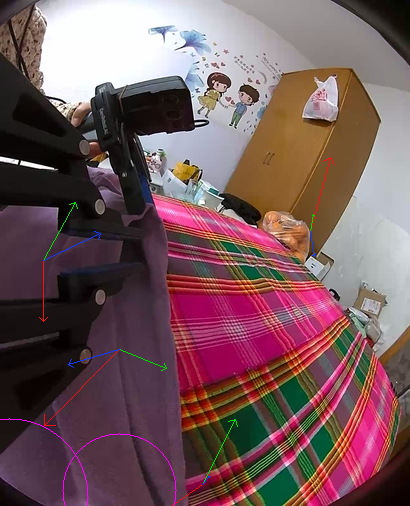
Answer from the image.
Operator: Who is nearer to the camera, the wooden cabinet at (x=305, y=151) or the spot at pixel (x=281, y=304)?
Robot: The spot at pixel (x=281, y=304).
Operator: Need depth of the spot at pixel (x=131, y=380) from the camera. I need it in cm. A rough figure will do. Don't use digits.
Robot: Ten centimetres.
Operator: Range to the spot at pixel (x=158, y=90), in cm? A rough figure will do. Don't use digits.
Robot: Fourteen centimetres.
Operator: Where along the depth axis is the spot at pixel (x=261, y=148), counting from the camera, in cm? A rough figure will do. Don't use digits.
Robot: One hundred thirty centimetres.
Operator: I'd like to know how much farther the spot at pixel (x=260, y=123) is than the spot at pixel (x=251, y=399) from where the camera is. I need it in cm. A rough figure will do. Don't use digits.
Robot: One hundred twenty-three centimetres.
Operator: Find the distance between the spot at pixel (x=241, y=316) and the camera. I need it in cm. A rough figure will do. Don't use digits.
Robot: Twenty-one centimetres.
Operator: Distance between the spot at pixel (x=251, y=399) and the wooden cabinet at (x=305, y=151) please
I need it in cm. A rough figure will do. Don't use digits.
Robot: One hundred twenty-five centimetres.
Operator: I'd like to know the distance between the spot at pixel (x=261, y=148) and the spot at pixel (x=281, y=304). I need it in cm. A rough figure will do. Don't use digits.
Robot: One hundred forty-three centimetres.
